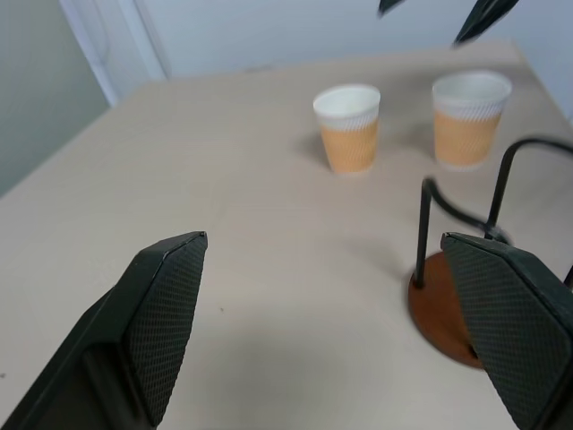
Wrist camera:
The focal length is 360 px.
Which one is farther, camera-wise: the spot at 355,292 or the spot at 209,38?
My answer is the spot at 209,38.
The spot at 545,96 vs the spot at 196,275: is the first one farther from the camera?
Yep.
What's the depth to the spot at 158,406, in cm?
Looks like 7.0 centimetres.
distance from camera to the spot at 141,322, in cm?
I'd estimate 6.3 centimetres.
